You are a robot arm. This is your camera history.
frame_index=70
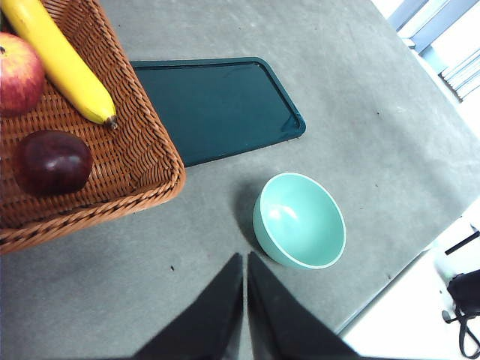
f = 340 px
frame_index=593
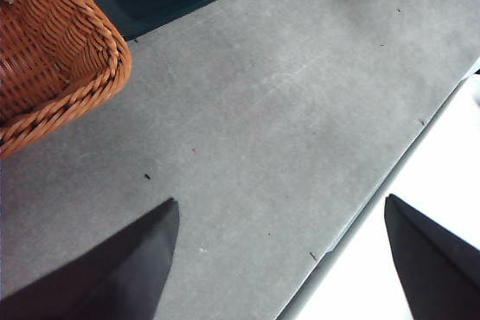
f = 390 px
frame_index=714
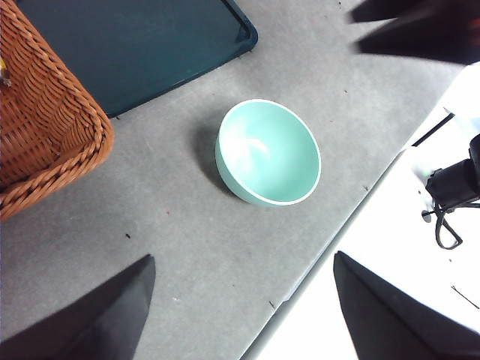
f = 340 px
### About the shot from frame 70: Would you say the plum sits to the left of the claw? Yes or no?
Yes.

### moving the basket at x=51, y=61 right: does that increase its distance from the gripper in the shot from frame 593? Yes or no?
No.

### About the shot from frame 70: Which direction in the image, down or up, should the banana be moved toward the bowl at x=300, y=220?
down

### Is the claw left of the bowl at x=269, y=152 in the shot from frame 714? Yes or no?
Yes.

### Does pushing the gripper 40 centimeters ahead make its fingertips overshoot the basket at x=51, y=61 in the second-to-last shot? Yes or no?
Yes.

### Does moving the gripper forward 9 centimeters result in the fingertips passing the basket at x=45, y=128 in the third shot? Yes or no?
No.

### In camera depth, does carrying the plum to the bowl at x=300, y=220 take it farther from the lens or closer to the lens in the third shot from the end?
farther

